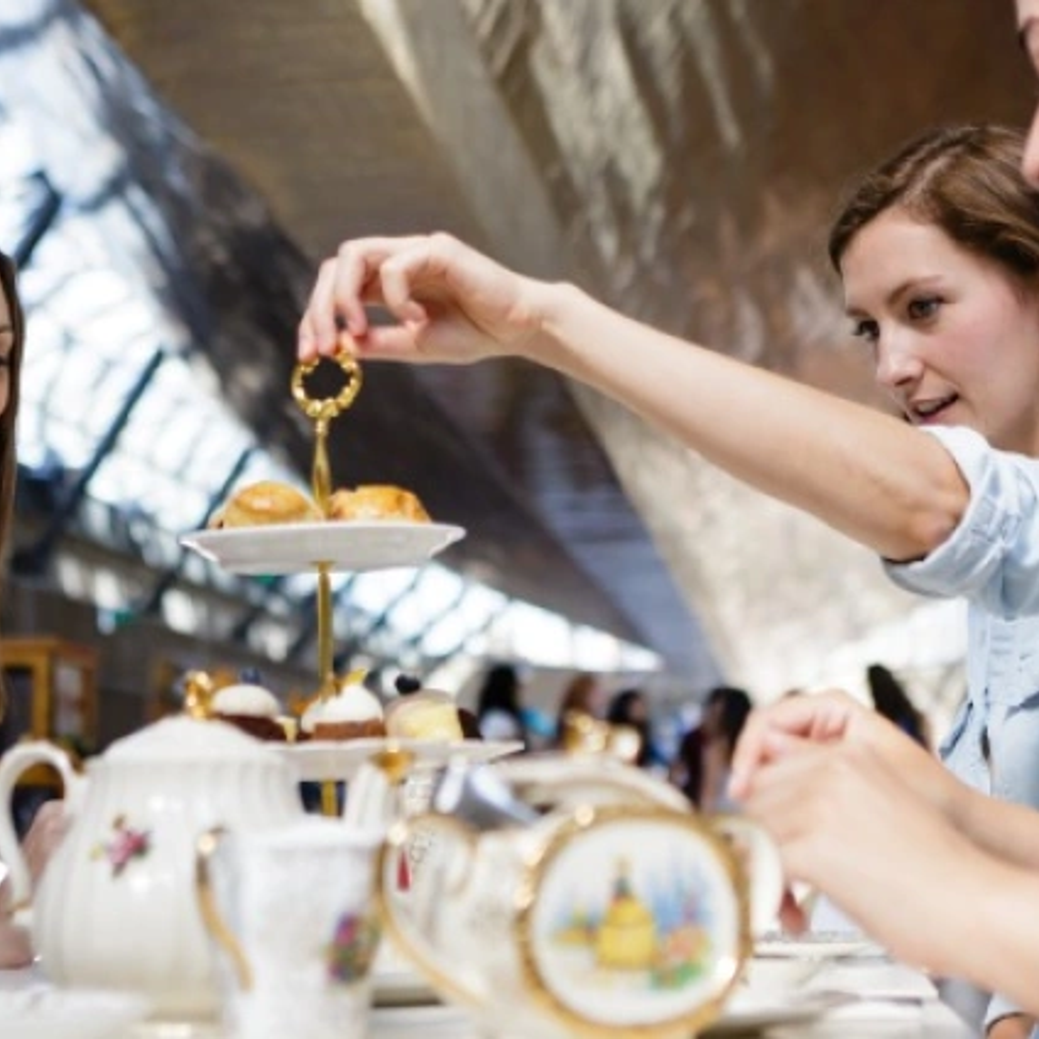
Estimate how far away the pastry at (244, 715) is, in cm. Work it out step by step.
Endpoints: (211, 697), (287, 736)
Physical span ~ 6.6 cm
Apparent span = sqrt((287 - 211)**2 + (736 - 697)**2) = 85 px
Focal length ~ 2120 px
Distance = focal length * physical span / apparent span = 2120 * 6.6 / 85 = 164.6 cm
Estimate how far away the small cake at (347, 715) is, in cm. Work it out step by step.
Endpoints: (300, 720), (383, 713)
Physical span ~ 6.5 cm
Apparent span = sqrt((383 - 300)**2 + (720 - 713)**2) = 83 px
Distance = focal length * physical span / apparent span = 2120 * 6.5 / 83 = 166.0 cm
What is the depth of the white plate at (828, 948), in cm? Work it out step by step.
Endpoints: (753, 948), (881, 949)
Physical span ~ 11.3 cm
Apparent span = sqrt((881 - 753)**2 + (949 - 948)**2) = 128 px
Distance = focal length * physical span / apparent span = 2120 * 11.3 / 128 = 187.2 cm
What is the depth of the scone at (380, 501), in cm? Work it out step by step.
Endpoints: (329, 509), (428, 513)
Physical span ~ 8.8 cm
Apparent span = sqrt((428 - 329)**2 + (513 - 509)**2) = 99 px
Distance = focal length * physical span / apparent span = 2120 * 8.8 / 99 = 188.4 cm
